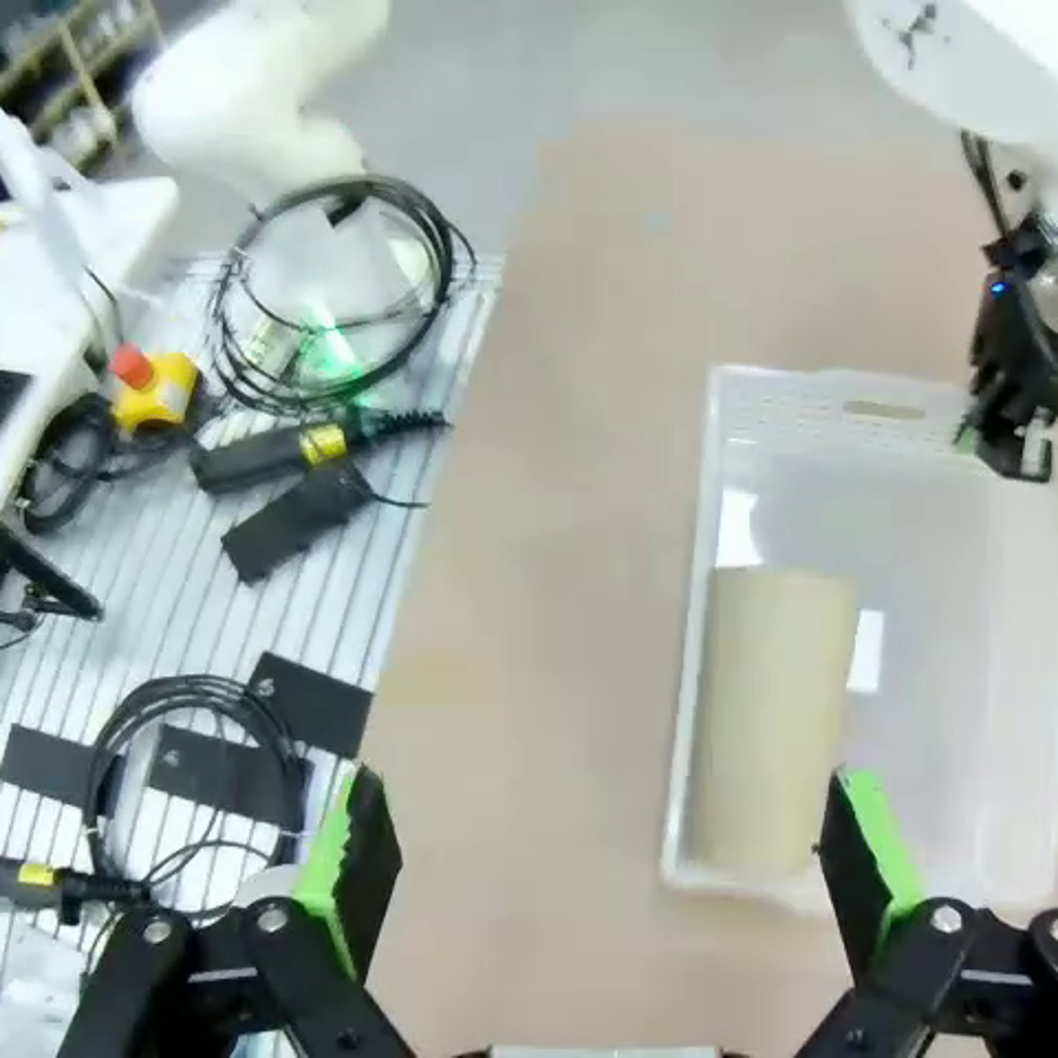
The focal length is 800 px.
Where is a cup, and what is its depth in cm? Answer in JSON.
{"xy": [768, 715], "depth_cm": 38.9}
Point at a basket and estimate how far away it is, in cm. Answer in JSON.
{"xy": [829, 400], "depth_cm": 44.7}
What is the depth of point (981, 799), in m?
0.45
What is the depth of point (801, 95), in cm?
222.2
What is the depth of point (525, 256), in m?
0.66
